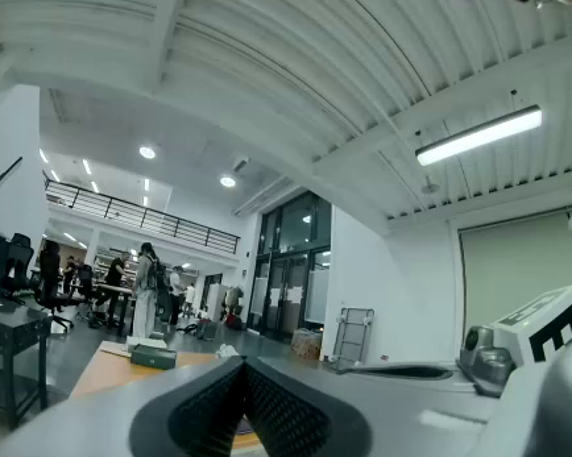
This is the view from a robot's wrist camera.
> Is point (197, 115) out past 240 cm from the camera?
No
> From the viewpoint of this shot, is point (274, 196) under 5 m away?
No
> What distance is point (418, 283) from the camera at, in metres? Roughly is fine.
About 2.79 m
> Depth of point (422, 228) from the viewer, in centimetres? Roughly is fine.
About 309 cm
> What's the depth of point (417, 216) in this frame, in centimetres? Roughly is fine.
About 313 cm
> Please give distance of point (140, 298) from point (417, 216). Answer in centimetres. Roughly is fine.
About 439 cm
